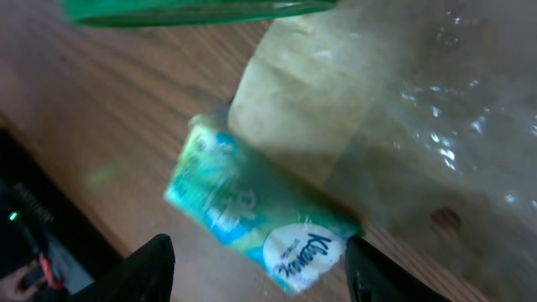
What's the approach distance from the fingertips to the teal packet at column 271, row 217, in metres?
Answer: 0.013 m
